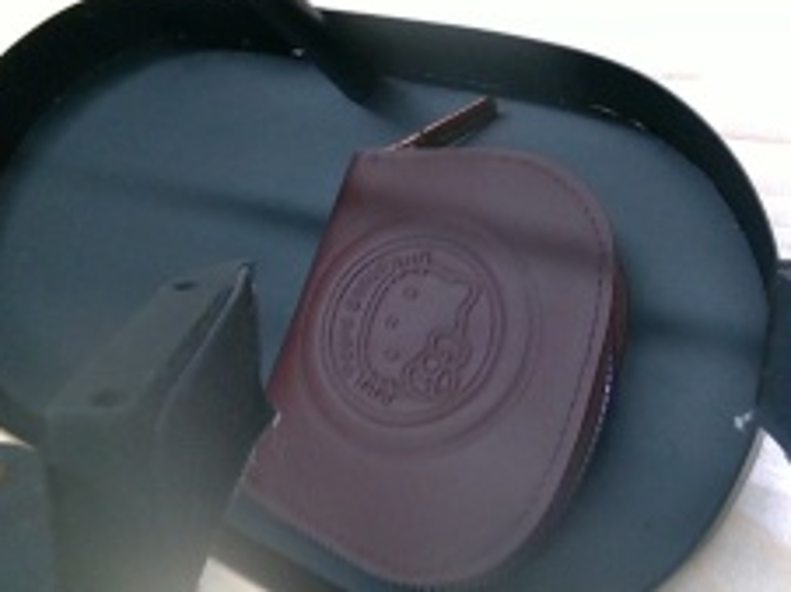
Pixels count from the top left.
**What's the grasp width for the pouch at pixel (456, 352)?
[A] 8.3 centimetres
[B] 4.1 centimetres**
[A]

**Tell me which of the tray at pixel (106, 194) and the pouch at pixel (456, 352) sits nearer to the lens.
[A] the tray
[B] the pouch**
[B]

